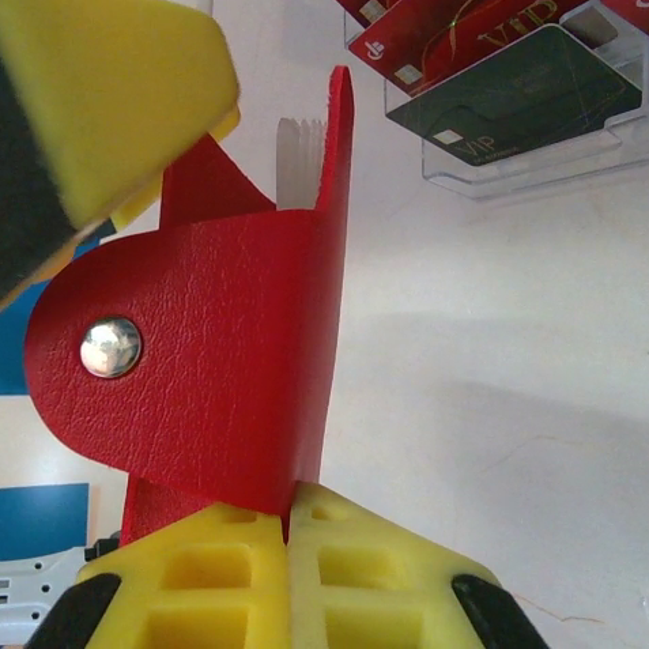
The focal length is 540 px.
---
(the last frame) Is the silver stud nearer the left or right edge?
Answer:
left
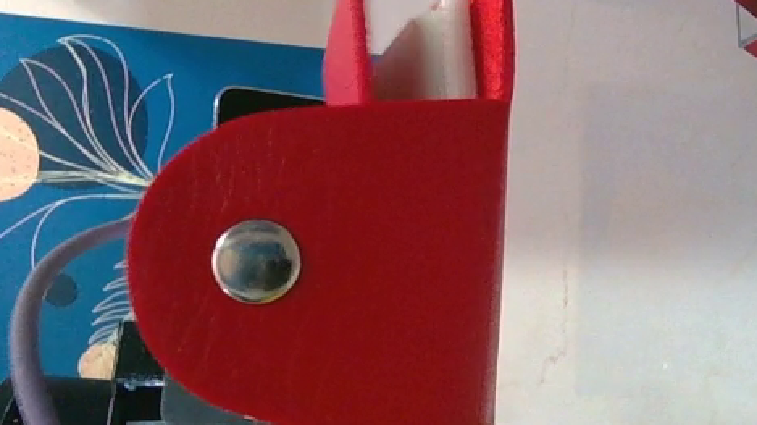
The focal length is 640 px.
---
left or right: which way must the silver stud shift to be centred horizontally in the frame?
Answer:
right
